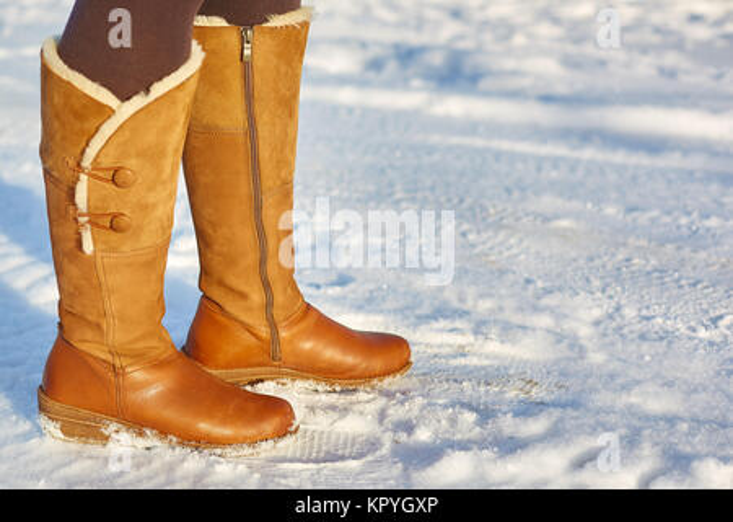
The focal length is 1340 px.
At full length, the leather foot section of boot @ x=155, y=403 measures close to 0.27 m.
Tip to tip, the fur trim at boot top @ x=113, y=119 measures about 0.22 m.
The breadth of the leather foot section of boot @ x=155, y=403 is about 0.09 m.
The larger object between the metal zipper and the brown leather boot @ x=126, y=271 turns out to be the brown leather boot.
